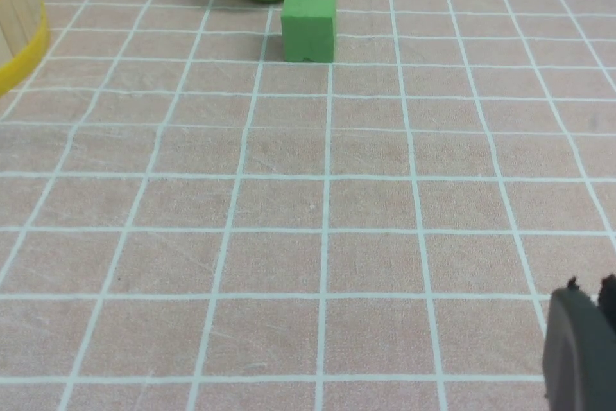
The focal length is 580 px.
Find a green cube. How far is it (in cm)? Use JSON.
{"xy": [310, 8], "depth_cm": 39.3}
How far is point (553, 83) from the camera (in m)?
0.395
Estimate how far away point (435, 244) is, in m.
0.287
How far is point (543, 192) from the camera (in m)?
0.317
